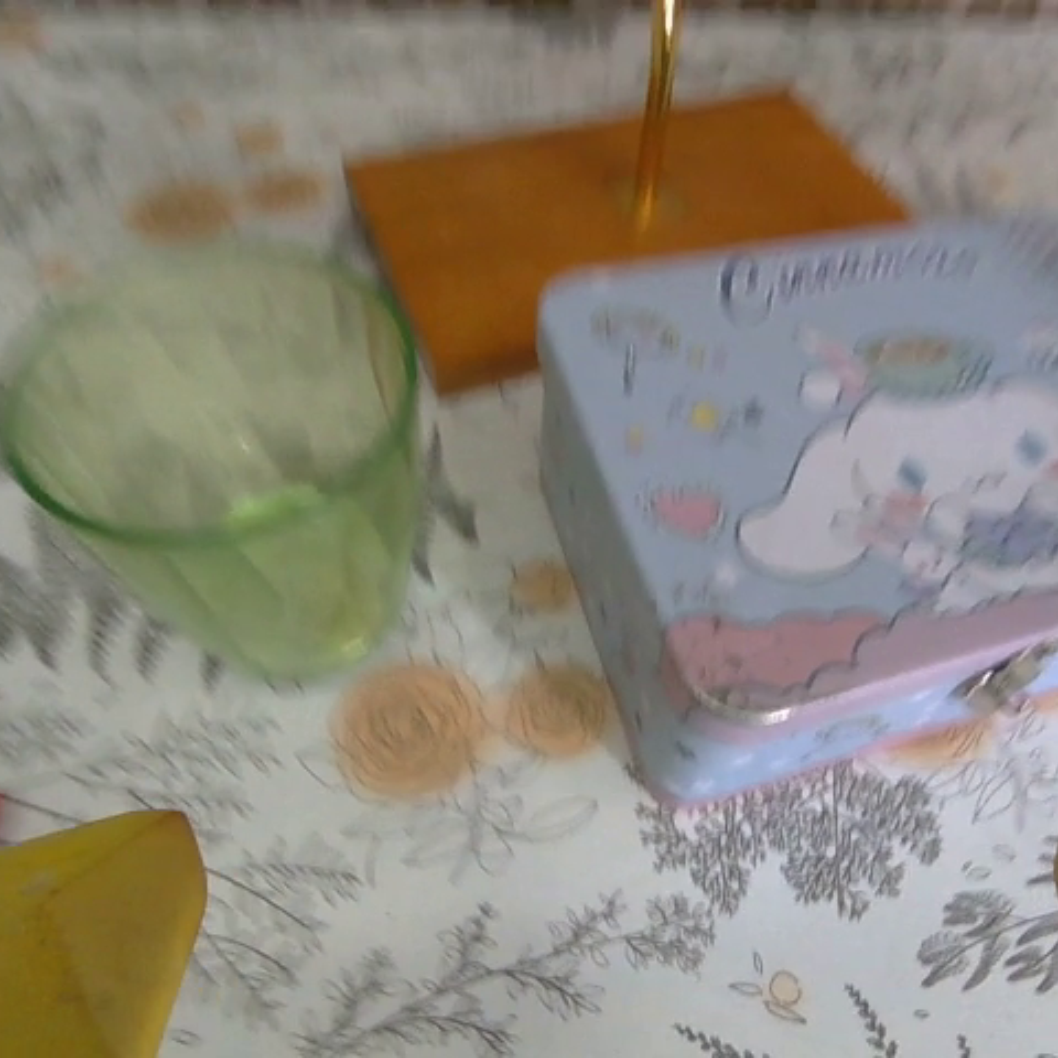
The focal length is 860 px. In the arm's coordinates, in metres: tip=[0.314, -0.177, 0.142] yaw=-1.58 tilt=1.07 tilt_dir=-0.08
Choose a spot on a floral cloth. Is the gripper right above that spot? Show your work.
Floral cloth: at (474, 891)
Going straight down, the gripper lands at: (558, 995)
Error right in the image ≈ -0.021 m
Error up in the image ≈ 0.023 m
Image right, in the arm's axes = (cos(yaw), sin(yaw)) = (cos(-1.58), sin(-1.58)) = (-0.009, -1.000)
Image up, in the arm's axes = (-sin(yaw), cos(yaw)) = (1.000, -0.009)
Move = error right * image right + error up * image up = -0.021 * (-0.009, -1.000) + 0.023 * (1.000, -0.009) = (0.023, 0.021) m
Target = tip + move = (0.314, -0.177) + (0.023, 0.021) = (0.337, -0.156) m
Length of the move = sqrt(0.023^2 + 0.021^2) = 0.031 m
Lined up (within 0.02 m)? 0.031 >= 0.02, so no
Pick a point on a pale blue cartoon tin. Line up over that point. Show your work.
Pale blue cartoon tin: at (895, 483)
Going straight down, the gripper lands at: (558, 995)
Error right in the image ≈ 0.071 m
Error up in the image ≈ 0.098 m
Image right, in the arm's axes = (cos(yaw), sin(yaw)) = (cos(-1.58), sin(-1.58)) = (-0.009, -1.000)
Image up, in the arm's axes = (-sin(yaw), cos(yaw)) = (1.000, -0.009)
Move = error right * image right + error up * image up = 0.071 * (-0.009, -1.000) + 0.098 * (1.000, -0.009) = (0.097, -0.072) m
Target = tip + move = (0.314, -0.177) + (0.097, -0.072) = (0.411, -0.249) m
Length of the move = sqrt(0.097^2 + (-0.072)^2) = 0.121 m
Lined up before the move (within 0.02 m)? 0.121 >= 0.02, so no
